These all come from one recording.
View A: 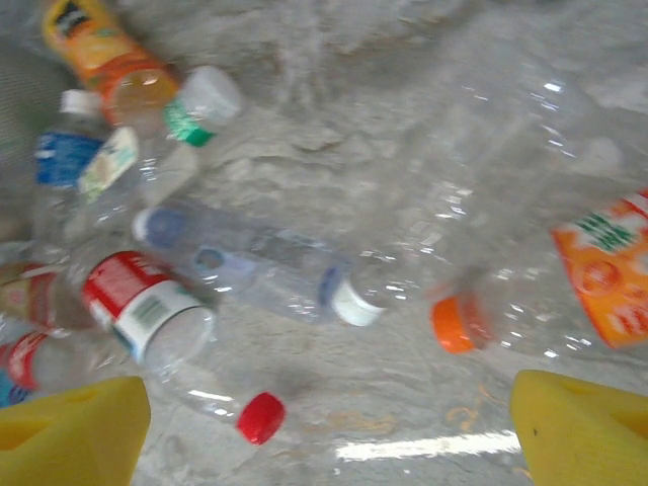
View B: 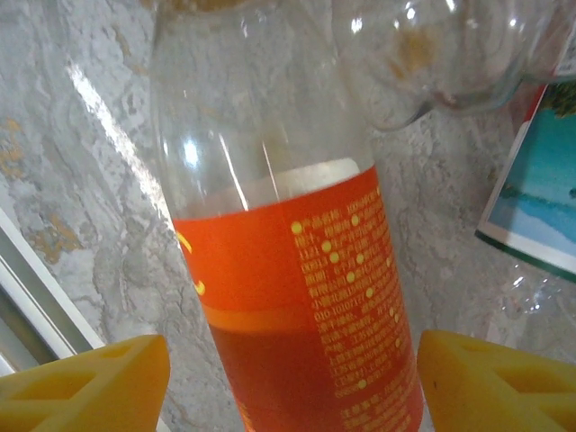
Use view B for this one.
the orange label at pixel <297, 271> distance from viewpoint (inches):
2.8
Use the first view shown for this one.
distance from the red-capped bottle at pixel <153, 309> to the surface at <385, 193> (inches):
7.3
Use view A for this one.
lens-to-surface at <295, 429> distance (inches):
11.5
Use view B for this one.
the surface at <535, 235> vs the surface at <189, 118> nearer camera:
surface at <535, 235>
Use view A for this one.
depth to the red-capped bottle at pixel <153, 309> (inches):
11.4
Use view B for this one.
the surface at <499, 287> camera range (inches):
5.5
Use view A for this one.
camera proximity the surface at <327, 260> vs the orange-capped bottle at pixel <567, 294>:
orange-capped bottle at pixel <567, 294>
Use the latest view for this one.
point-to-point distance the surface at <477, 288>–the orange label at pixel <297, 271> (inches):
4.0
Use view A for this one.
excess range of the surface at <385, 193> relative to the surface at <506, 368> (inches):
1.4
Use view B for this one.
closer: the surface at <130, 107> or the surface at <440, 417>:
surface at <440, 417>
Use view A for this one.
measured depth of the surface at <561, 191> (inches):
8.1
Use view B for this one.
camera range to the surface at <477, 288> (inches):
5.5
